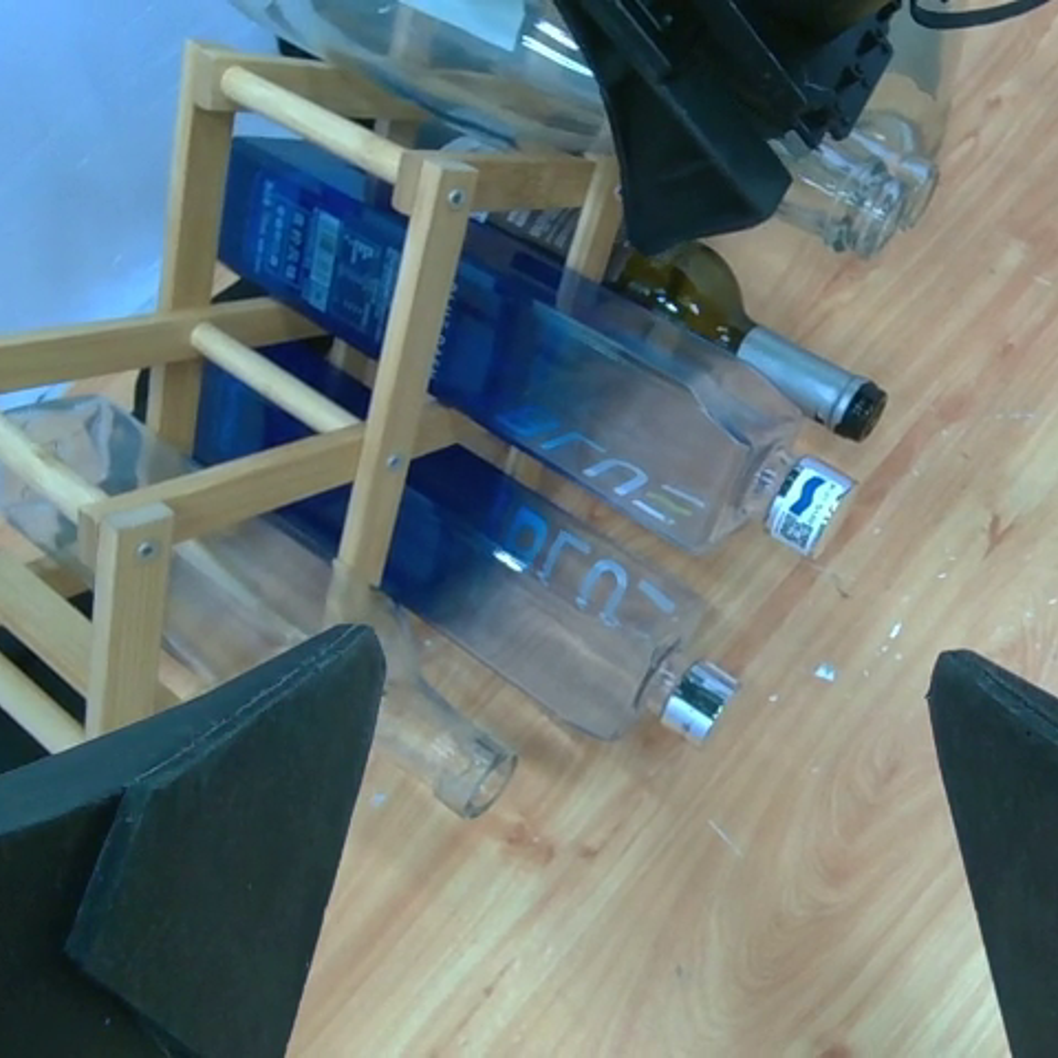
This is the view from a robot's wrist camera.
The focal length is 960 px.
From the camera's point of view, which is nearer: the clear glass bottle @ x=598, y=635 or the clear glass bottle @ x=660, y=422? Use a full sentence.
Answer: In the comparison between the clear glass bottle @ x=598, y=635 and the clear glass bottle @ x=660, y=422, the closer to the camera is the clear glass bottle @ x=660, y=422.
